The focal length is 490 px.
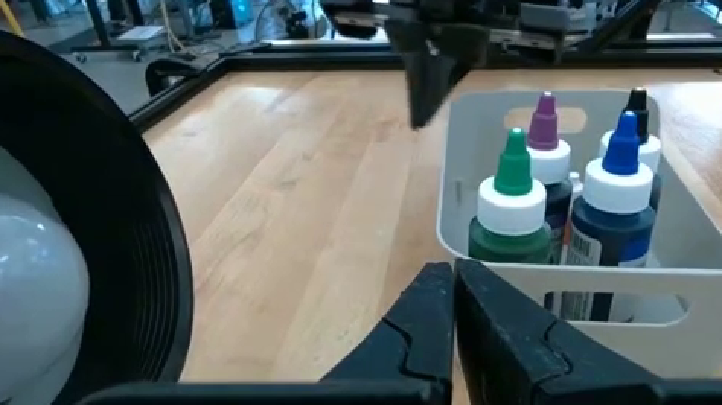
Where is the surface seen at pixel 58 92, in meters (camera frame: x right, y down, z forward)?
(-0.091, -0.034, 0.156)

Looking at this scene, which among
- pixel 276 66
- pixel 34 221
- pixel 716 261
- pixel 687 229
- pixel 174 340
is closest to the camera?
pixel 34 221

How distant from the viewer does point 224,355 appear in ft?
0.887

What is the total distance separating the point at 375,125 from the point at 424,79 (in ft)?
0.549

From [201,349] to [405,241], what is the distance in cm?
14.3

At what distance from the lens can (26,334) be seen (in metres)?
0.135

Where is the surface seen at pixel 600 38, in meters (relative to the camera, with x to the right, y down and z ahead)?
(0.314, -0.214, 0.612)

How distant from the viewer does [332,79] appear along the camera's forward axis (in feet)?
2.157

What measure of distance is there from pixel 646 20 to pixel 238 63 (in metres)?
0.579

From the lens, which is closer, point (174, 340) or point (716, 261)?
point (174, 340)

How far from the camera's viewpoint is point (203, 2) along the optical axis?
12.824 feet

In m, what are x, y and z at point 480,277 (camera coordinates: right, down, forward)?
(0.023, 0.014, 0.093)

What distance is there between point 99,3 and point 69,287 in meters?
4.592

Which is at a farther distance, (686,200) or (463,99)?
(463,99)

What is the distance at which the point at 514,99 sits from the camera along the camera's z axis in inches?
13.15

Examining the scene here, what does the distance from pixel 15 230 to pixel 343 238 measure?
22.6 cm

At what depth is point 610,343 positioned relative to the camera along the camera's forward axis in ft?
0.666

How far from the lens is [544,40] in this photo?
33.9 cm

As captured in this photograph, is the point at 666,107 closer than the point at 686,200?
No

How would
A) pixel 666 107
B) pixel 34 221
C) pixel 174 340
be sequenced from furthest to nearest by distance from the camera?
pixel 666 107
pixel 174 340
pixel 34 221

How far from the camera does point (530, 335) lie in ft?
0.225

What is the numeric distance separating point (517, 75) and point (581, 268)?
48.3cm

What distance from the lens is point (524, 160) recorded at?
0.189m
